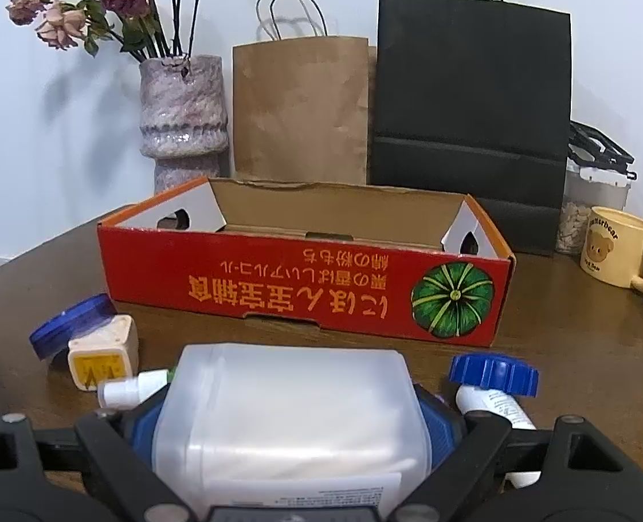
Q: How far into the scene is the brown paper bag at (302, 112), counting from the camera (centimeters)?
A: 56.5
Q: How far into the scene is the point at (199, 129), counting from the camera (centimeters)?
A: 55.9
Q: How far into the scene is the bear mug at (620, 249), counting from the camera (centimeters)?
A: 41.1
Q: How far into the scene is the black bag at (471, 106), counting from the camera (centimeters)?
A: 48.0
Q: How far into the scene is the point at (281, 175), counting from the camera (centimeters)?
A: 59.9
